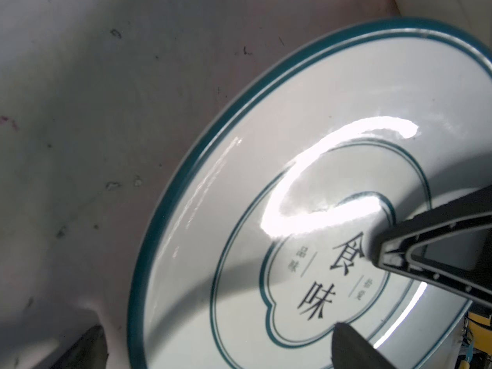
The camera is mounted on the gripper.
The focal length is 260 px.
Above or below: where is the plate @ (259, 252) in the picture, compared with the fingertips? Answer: above
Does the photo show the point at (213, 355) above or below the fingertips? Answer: below
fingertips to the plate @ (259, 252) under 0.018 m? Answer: nope
